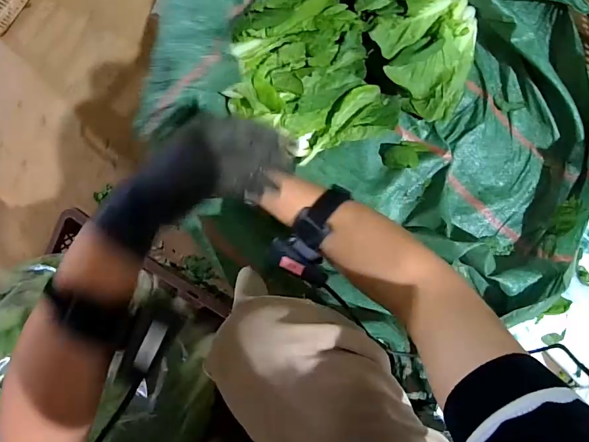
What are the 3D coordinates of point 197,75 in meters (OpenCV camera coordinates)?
(-0.104, -0.158, 0.410)

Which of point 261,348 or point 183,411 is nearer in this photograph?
point 261,348

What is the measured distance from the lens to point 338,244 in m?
0.38

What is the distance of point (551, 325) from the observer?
25.89 inches

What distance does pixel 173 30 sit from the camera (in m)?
0.40

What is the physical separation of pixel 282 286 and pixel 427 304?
13.73 inches

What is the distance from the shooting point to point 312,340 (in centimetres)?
30.2

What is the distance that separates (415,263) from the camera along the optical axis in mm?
347

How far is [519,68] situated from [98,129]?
2.770ft

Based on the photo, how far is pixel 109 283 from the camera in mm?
238

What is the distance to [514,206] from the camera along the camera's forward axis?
2.224 ft

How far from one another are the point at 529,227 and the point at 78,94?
3.163 ft

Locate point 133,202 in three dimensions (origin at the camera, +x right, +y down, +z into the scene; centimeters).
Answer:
(-10.3, -1.1, 24.5)

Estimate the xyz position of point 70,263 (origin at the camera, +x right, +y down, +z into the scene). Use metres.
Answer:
(-0.143, 0.029, 0.230)

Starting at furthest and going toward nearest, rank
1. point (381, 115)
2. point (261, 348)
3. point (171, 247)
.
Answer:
point (171, 247) > point (381, 115) > point (261, 348)

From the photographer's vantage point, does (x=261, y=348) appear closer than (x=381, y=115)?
Yes

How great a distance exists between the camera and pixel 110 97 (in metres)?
0.75

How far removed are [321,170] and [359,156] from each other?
75 mm

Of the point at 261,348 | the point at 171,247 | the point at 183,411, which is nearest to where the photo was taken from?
the point at 261,348

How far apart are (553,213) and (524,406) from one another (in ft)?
1.89

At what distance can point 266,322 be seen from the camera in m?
0.31

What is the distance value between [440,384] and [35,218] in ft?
2.82
